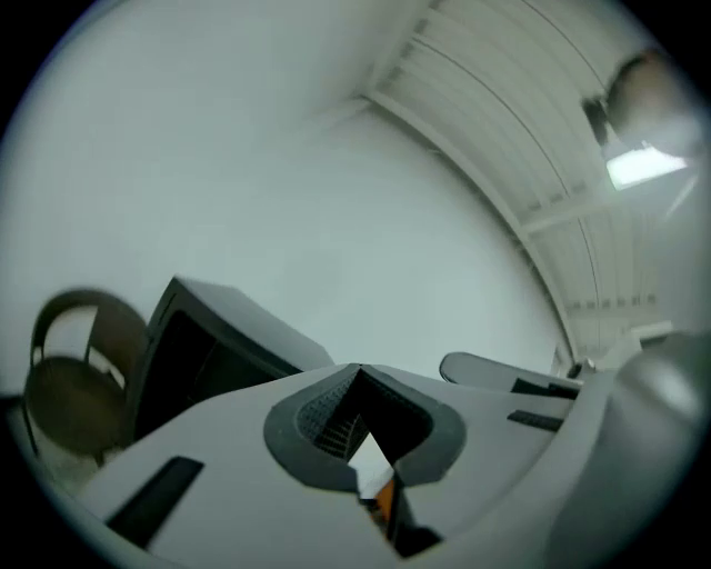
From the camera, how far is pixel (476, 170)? 104.8cm.
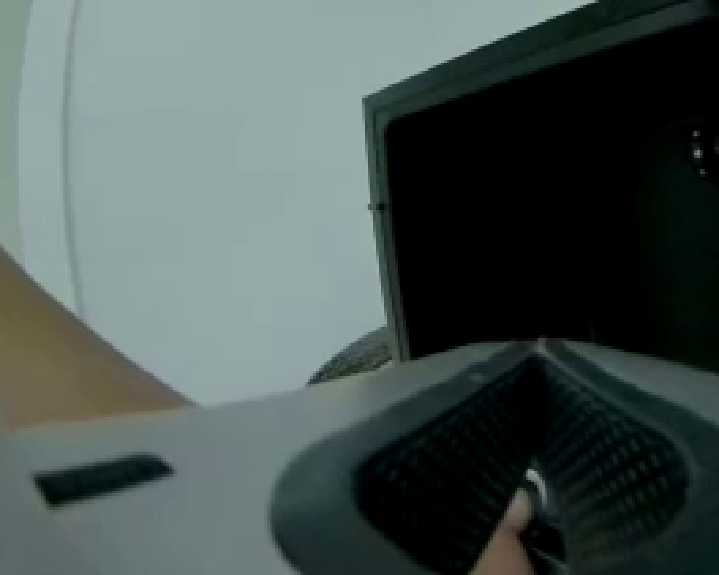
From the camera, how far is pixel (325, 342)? 102.8cm.
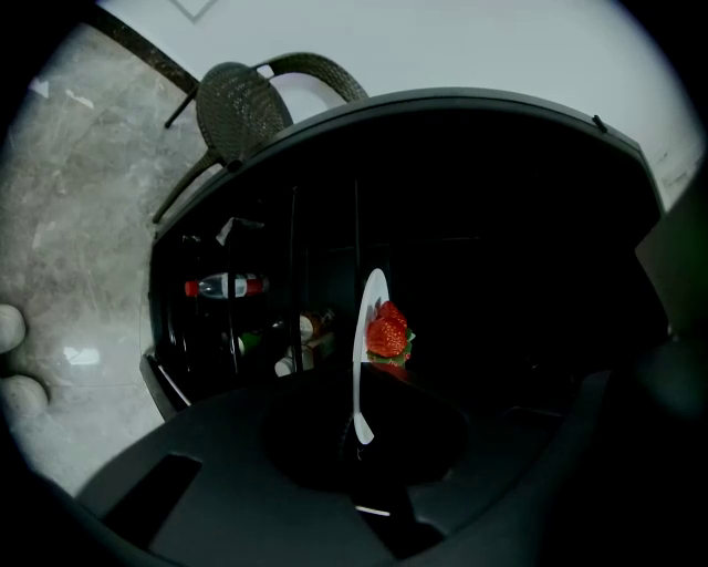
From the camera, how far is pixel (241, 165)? 13.9cm.
